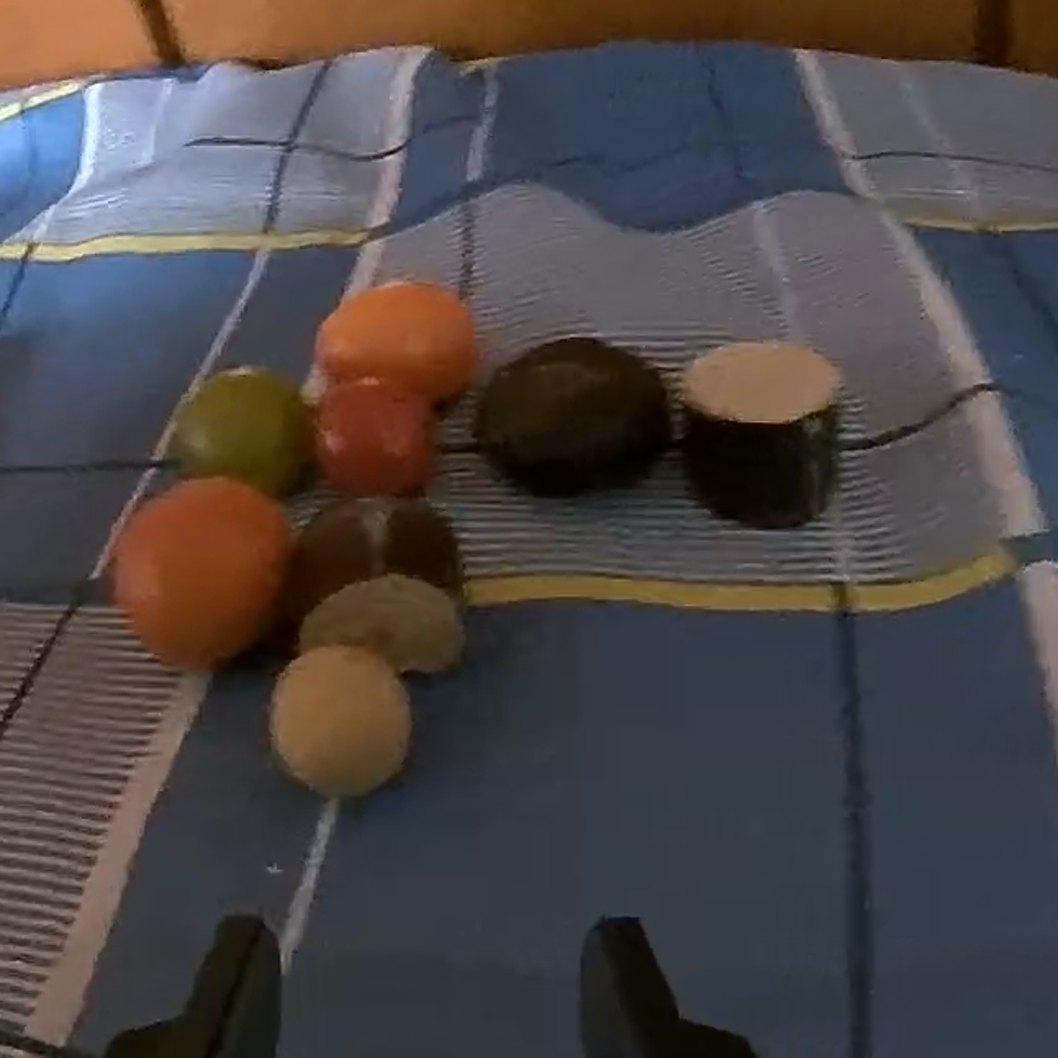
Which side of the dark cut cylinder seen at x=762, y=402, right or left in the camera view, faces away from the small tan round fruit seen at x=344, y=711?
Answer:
Right.
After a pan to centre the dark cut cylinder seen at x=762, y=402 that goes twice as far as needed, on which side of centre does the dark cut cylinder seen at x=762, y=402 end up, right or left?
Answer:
Left.
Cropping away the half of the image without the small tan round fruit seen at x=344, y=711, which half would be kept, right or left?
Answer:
Left.
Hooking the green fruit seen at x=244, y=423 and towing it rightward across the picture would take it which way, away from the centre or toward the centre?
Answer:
Toward the centre.
